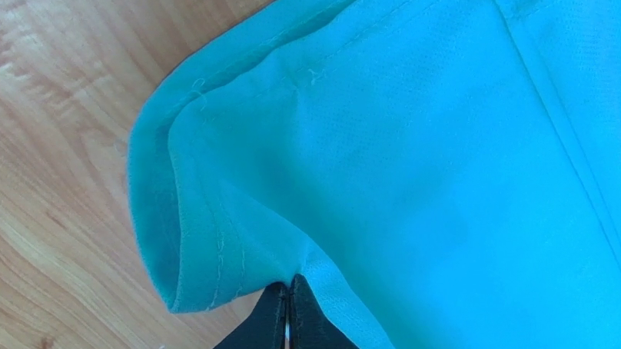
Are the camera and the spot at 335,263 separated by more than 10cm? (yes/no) Yes
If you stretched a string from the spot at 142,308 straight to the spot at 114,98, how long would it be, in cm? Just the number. 8.9
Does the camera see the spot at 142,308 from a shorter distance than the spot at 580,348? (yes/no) Yes
